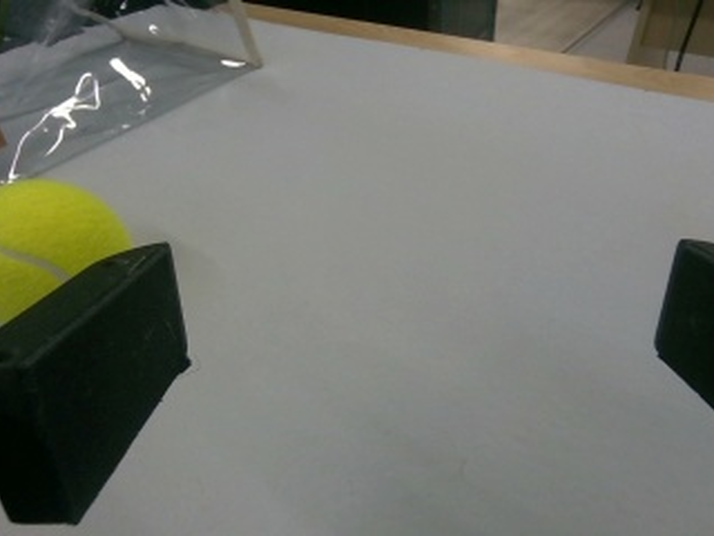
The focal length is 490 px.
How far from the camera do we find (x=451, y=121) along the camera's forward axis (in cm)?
34.8

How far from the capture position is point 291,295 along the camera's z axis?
0.24m

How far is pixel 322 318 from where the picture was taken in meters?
0.22

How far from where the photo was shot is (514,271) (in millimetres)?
234

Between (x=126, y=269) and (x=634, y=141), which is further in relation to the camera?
(x=634, y=141)

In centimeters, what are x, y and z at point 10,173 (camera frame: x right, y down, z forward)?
(-23.3, -6.4, 33.7)

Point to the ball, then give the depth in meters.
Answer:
(32,242), 0.193 meters

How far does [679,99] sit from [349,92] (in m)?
0.25

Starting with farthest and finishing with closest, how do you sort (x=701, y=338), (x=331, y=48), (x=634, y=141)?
(x=331, y=48)
(x=634, y=141)
(x=701, y=338)

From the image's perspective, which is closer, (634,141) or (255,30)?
(634,141)

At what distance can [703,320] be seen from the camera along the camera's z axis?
76 mm

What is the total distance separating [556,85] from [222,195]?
271 millimetres

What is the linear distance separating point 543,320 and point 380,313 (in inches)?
2.87

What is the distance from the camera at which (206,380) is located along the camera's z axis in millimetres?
206

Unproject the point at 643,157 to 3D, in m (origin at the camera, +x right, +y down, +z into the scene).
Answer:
(0.181, -0.070, 0.294)

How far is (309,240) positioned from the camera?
26.6cm

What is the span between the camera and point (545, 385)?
0.616 ft

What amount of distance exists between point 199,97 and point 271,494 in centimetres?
35.4
